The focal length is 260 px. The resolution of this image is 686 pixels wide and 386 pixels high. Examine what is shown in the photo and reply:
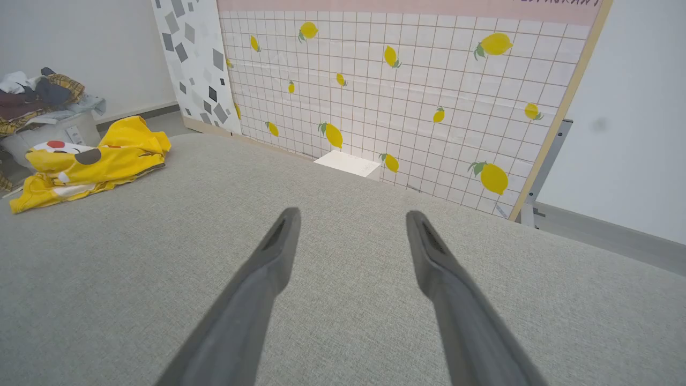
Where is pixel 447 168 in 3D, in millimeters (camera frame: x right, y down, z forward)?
(338, -76, 868)

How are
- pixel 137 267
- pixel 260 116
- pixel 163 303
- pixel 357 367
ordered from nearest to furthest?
pixel 357 367 → pixel 163 303 → pixel 137 267 → pixel 260 116

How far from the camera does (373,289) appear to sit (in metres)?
0.26

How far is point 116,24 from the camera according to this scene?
143.0cm

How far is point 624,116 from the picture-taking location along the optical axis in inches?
27.45

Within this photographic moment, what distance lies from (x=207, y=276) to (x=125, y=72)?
1.94 metres

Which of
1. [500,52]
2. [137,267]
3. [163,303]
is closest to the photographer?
[163,303]

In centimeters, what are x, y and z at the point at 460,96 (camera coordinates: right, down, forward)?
(32.9, -27.1, 75.4)

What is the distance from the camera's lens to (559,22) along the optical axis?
0.58 meters

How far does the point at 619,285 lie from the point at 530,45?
58.6 centimetres

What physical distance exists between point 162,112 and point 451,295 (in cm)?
224.4

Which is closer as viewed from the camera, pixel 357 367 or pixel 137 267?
pixel 357 367

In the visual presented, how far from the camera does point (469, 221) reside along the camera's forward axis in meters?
0.37

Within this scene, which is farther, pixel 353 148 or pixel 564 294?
pixel 353 148

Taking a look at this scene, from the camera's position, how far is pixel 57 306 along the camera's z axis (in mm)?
242

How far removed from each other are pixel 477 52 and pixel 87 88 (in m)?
1.97

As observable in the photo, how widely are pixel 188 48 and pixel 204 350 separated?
1.58 metres

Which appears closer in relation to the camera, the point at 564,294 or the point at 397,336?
the point at 397,336

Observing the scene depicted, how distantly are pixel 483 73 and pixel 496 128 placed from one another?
0.508 ft

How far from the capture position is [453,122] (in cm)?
79.6

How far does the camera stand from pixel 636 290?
0.915ft

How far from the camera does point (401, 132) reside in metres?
0.90

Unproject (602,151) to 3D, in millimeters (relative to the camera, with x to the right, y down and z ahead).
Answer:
(763, -118, 765)
